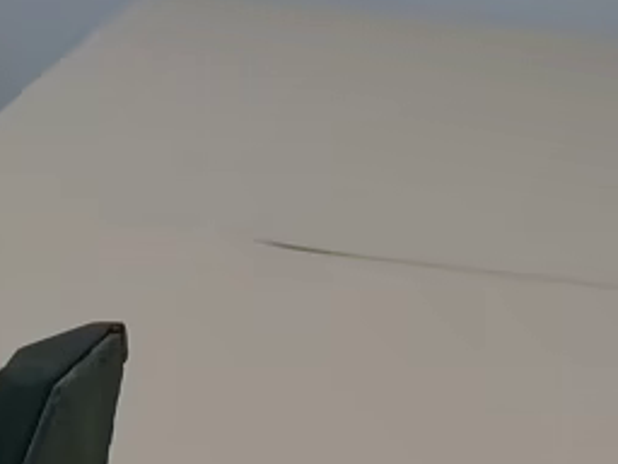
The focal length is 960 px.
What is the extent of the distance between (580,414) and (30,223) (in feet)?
0.89

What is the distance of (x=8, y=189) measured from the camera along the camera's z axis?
1.621ft

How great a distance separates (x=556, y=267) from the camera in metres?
0.44

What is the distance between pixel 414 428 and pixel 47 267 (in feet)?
0.61

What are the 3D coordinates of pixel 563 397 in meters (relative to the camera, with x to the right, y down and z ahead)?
(0.093, 0.061, 0.342)

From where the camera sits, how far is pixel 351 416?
1.073 feet

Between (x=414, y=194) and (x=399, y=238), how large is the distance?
0.06m

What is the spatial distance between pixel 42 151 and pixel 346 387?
0.28 meters

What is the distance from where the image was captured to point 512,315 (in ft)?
1.30

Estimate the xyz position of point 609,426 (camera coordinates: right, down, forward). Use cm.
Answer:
(10.6, 6.8, 32.7)

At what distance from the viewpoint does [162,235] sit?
0.46m

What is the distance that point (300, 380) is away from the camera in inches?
13.64

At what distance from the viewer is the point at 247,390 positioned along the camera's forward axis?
33.8cm

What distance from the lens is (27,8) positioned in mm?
1308

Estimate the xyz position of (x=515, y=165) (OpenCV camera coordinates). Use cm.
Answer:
(12.1, -3.8, 56.0)

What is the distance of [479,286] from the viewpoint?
420 millimetres

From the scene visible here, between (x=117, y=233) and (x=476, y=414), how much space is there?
20.5 centimetres
